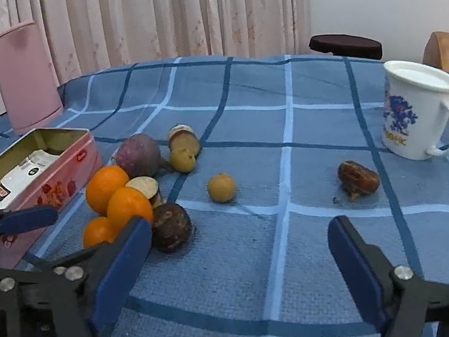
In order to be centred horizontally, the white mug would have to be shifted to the left.
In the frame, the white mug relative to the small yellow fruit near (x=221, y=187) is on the right.
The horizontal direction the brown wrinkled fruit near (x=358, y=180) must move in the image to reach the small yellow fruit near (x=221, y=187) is left.
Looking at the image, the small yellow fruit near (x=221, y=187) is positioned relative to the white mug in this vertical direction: down.
